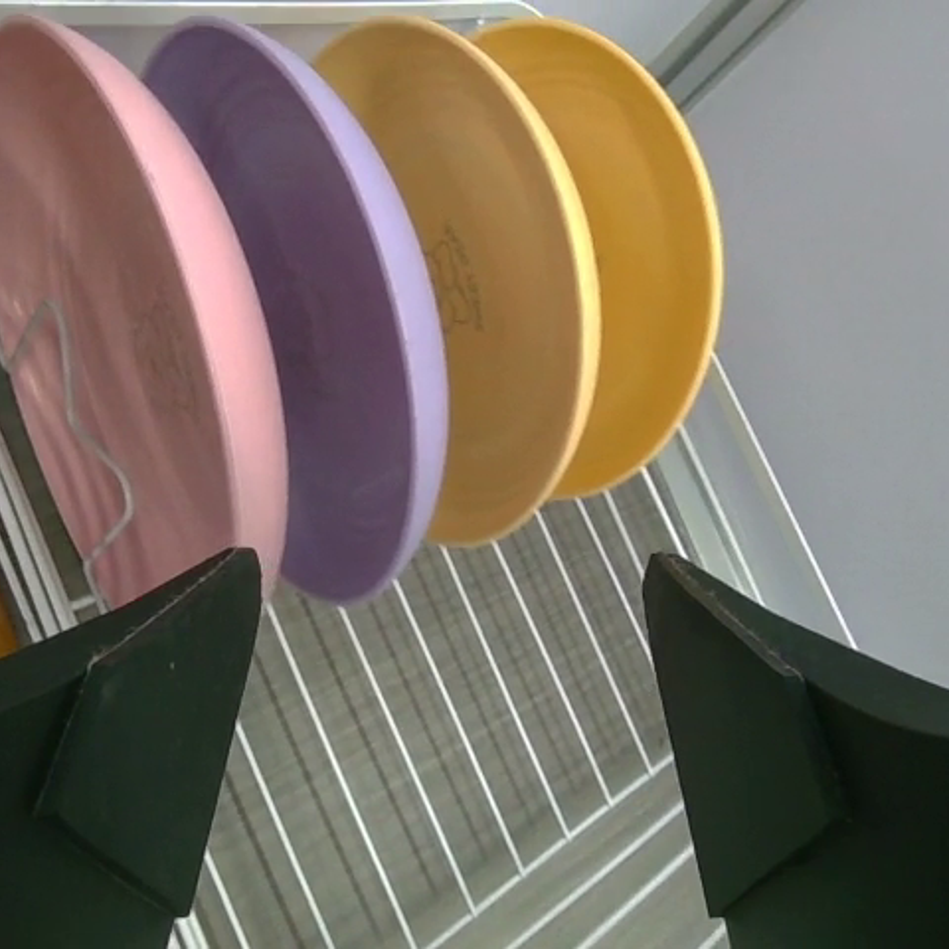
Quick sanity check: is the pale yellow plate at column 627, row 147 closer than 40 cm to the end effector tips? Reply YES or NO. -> YES
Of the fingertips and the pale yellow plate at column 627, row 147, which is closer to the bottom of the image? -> the fingertips
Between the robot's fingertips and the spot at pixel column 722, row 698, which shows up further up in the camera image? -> the robot's fingertips
